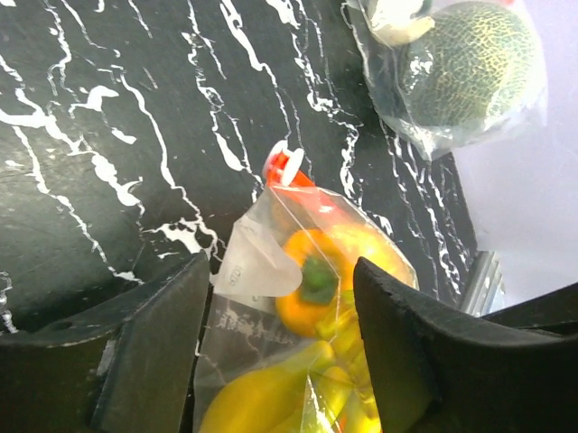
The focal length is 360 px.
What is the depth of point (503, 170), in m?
0.503
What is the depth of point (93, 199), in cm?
16.2
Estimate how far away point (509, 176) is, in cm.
50.3
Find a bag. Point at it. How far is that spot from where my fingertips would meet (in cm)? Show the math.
Where the fingertips would meet: pixel (278, 263), depth ≈ 14.9 cm
Bag: pixel (454, 68), depth ≈ 29.4 cm
Forward = object depth - fingertip depth = 29.4 - 14.9 = 14.5 cm
Right of the fingertips ≈ 14.6 cm
Down from the fingertips ≈ -14.5 cm
Distance = √(forward² + right² + down²) = √(14.5² + 14.6² + (-14.5)²) = 25.2 cm
